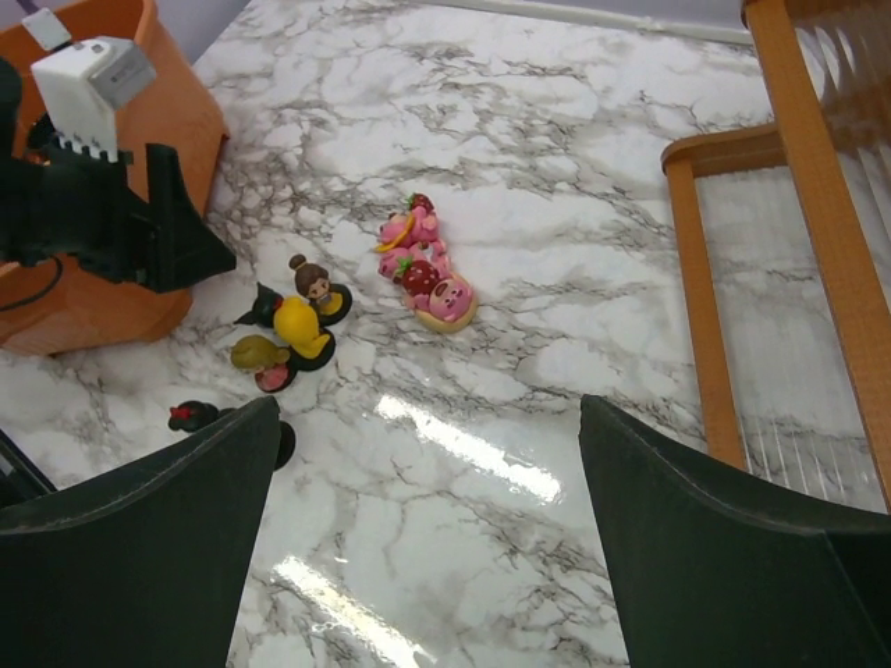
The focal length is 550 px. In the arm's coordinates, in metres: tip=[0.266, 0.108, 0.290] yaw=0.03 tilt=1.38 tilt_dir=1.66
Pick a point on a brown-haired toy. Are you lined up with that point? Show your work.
Brown-haired toy: pixel (329, 298)
Spot straight below the gripper: (549, 544)
Offset right in the image: about -0.176 m
Offset up in the image: about 0.216 m
Image right, in the arm's axes = (cos(yaw), sin(yaw)) = (cos(0.03), sin(0.03)) = (1.000, 0.030)
Image up, in the arm's axes = (-sin(yaw), cos(yaw)) = (-0.030, 1.000)
Move = offset right * image right + offset up * image up = -0.176 * (1.000, 0.030) + 0.216 * (-0.030, 1.000) = (-0.182, 0.211) m
New position = tip + move = (0.266, 0.108) + (-0.182, 0.211) = (0.084, 0.319) m
Length of the move = sqrt((-0.182)^2 + 0.211^2) = 0.279 m
Lined up (within 0.02 m)? 0.279 >= 0.02, so no
